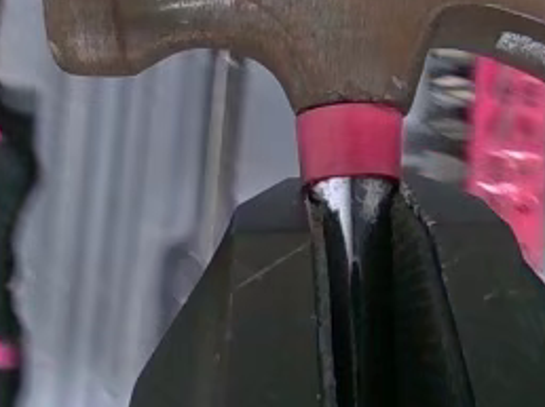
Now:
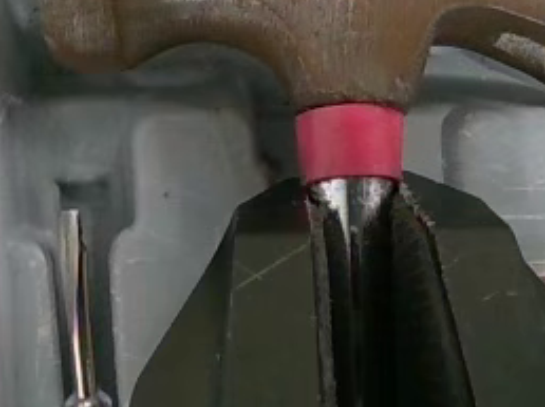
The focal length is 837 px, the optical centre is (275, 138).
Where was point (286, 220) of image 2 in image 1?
on the gripper
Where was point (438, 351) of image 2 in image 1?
on the gripper
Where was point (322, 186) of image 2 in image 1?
on the gripper
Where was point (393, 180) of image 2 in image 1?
on the gripper
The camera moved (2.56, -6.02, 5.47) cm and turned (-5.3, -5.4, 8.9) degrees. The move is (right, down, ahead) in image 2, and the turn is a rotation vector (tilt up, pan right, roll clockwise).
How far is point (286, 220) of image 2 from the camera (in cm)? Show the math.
In image 1: it moves with the camera, so can't triangulate
Depth by eye ≈ 8.6 cm
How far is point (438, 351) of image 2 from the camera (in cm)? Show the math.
In image 1: it moves with the camera, so can't triangulate
Depth by eye ≈ 6.9 cm
